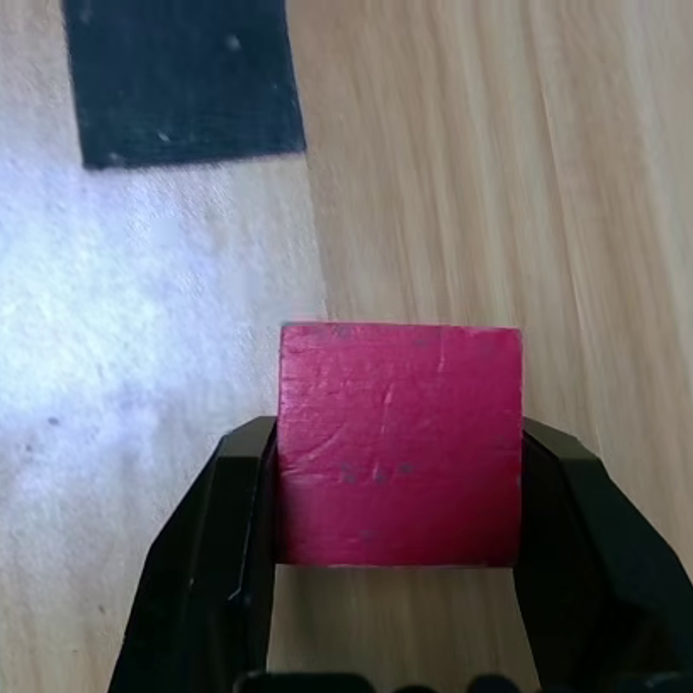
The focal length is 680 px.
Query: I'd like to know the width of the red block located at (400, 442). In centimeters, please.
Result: 4.3 centimeters
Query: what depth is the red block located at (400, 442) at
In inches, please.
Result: 4.5 inches
